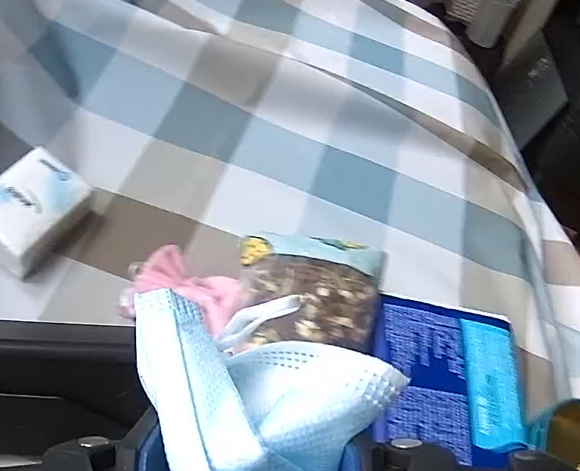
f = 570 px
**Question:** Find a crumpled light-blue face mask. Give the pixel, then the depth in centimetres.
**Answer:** (250, 421), 11.5 centimetres

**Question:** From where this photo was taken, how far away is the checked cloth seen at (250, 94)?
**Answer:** 45.3 centimetres

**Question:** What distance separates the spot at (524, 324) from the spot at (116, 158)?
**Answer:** 32.4 centimetres

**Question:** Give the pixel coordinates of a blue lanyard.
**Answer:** not visible

